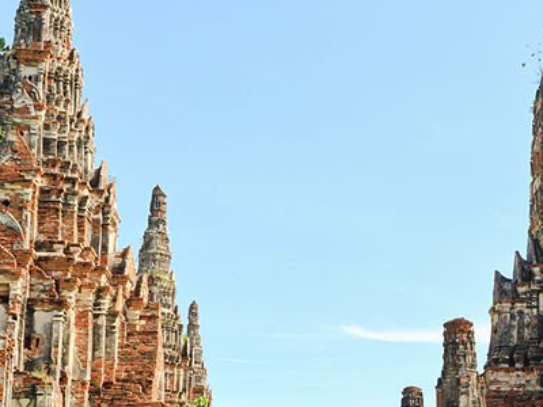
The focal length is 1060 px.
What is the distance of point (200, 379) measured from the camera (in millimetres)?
52574

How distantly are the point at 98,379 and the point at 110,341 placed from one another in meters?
1.26

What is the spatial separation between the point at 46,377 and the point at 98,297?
6.30m

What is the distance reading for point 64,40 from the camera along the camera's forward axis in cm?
2927

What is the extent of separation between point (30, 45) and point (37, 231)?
196 inches

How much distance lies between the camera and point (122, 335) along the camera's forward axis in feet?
93.1

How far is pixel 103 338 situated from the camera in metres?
27.0

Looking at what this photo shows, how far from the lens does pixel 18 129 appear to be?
24.9 meters

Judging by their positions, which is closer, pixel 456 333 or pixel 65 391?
pixel 65 391

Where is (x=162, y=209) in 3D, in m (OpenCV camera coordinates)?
(-4.79, 0.32, 48.42)

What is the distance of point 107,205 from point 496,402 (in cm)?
1559

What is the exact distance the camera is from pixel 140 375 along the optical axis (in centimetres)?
2786

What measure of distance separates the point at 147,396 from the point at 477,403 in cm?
1343

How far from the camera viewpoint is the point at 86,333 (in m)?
25.7

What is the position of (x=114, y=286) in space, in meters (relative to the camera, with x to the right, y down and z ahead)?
(-4.01, 2.19, 28.16)

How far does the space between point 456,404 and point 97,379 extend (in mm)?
13542

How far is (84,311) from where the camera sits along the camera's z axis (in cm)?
2575

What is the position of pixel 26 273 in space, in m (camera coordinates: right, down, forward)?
(-4.91, 1.45, 22.30)

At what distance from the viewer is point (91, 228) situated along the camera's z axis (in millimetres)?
28787
